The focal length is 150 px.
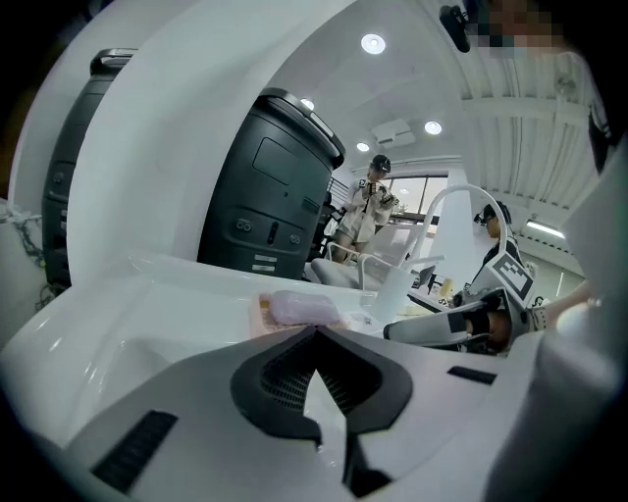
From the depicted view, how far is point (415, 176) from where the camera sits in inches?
178.87

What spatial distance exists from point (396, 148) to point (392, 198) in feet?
17.146

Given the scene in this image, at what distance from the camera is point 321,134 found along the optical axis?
1.608ft

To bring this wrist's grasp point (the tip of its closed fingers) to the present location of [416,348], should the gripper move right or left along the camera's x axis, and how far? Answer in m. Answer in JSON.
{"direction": "right", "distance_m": 0.048}

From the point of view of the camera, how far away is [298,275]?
0.706m

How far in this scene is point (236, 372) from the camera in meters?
0.049

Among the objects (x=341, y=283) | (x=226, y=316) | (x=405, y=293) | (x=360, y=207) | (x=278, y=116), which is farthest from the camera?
(x=360, y=207)

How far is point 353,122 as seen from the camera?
3.771 m

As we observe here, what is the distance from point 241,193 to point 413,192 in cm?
602.3

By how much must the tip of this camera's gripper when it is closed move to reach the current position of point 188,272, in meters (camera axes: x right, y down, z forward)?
(-0.164, -0.027, 0.045)

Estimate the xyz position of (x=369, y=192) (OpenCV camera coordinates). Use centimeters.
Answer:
(43.9, -45.5, 105.7)

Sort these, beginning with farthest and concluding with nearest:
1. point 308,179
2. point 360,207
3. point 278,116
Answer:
point 360,207 → point 308,179 → point 278,116

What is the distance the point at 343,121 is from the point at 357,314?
567.1 centimetres

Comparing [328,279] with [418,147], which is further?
[418,147]

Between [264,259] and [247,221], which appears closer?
[247,221]

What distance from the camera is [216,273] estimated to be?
0.569 feet

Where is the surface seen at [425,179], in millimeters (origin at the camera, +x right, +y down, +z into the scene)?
(4044, -2570, 4247)

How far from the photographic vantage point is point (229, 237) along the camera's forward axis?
43.7cm

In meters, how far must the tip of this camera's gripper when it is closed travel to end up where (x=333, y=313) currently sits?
0.078

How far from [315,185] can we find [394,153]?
5.859 m

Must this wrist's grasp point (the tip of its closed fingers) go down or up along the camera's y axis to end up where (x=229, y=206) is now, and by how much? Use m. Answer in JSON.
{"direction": "up", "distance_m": 0.193}

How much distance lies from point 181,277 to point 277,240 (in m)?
0.417

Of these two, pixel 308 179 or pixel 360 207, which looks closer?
pixel 308 179

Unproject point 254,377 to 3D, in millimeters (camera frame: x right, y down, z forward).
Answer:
(-24, 52, 47)

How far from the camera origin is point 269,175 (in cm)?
45.9

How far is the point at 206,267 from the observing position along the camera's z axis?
0.169m

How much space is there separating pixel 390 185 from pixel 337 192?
228.3 cm
